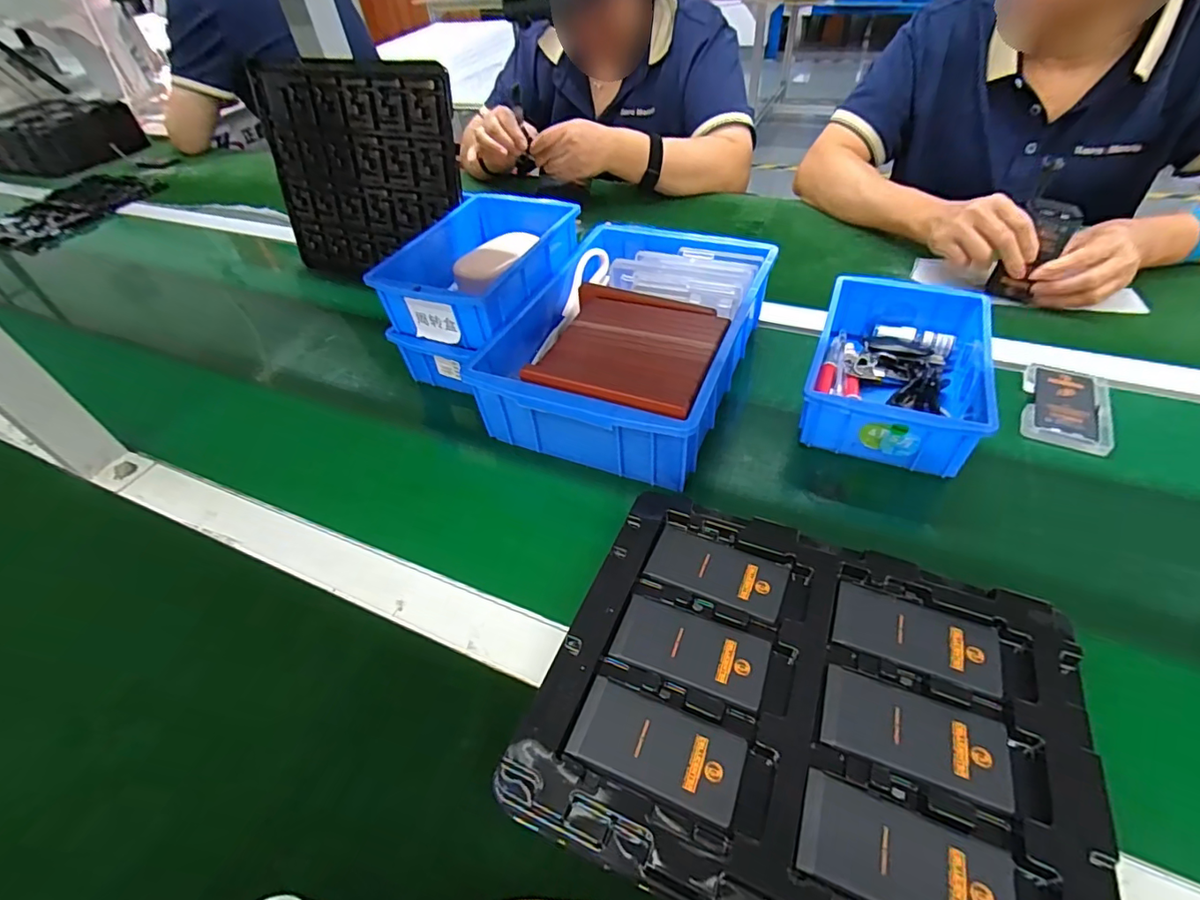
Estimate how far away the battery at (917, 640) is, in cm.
32.2
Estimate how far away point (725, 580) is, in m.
0.360
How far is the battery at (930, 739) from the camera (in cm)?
28.3
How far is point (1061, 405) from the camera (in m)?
0.466
